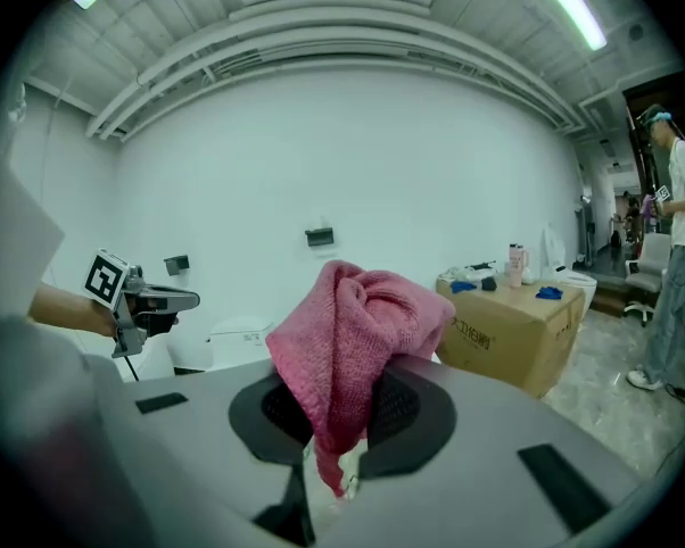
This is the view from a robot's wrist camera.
Depth estimate for pixel (505,205), please.
=> The camera sees pixel (505,205) at a depth of 44.1 inches.
Give me the direct distance from the pink cloth at (353,335) to pixel (462,183). Not visible? Then just say "missing".
=> Measured in 3D, the distance from the pink cloth at (353,335) to pixel (462,183) is 60.8 inches.
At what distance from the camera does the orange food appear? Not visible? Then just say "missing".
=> missing
dist pixel (447,196) to pixel (493,218)?
=> In the real scene, pixel (447,196) and pixel (493,218) are separated by 20.5 inches, point to point.
